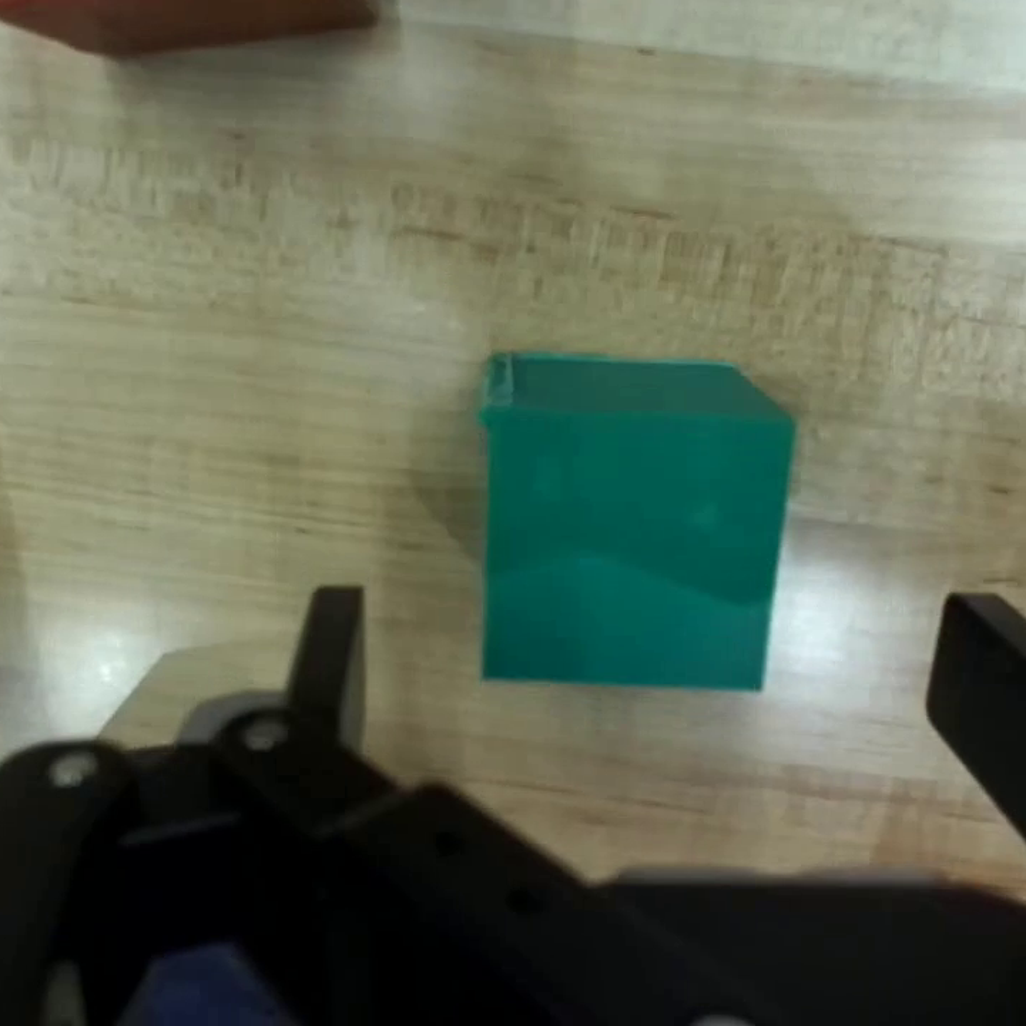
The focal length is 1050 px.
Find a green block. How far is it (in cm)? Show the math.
Location: (639, 446)
Edges: (488, 514), (783, 528)
Apparent size = √((783 − 488)² + (528 − 514)²) = 295 px
Real size ≈ 4.2 cm
Depth = focal length × real size / apparent size = 1050 × 4.2 / 295 = 14.9 cm
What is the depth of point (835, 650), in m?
0.208
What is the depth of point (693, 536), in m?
0.149
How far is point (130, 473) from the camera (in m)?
0.205
